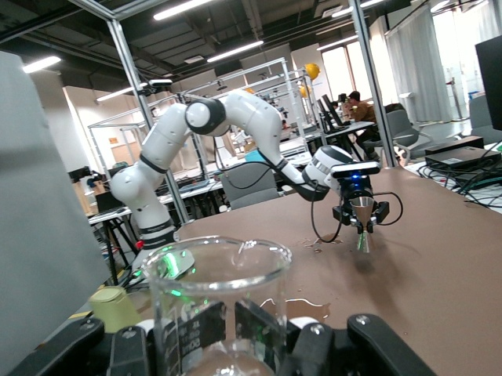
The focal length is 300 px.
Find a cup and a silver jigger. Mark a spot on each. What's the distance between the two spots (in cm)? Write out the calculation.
Cup: at (212, 283), depth ≈ 9.2 cm
Silver jigger: at (361, 204), depth ≈ 72.0 cm
Offset in the image plane ≈ 27.2 cm
Depth offset = 72.0 − 9.2 = 62.8 cm
Straight-line distance = √(offset in the image plane² + depth offset²) = √(27.2² + 62.8²) = 68.4 cm
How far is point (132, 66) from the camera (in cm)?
157.4
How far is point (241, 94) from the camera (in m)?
0.914
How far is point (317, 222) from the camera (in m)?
1.129
